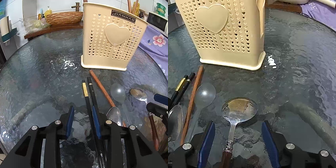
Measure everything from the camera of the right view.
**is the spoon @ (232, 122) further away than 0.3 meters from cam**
No.

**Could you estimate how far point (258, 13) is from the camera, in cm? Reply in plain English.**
The range from the camera to point (258, 13) is 14.8 centimeters.

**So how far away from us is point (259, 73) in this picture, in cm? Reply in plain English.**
From the lens, point (259, 73) is about 21.3 centimeters away.

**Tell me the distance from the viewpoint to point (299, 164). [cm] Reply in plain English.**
From where the picture was taken, point (299, 164) is about 5.8 centimeters away.

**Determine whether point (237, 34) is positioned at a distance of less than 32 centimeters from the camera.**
Yes.

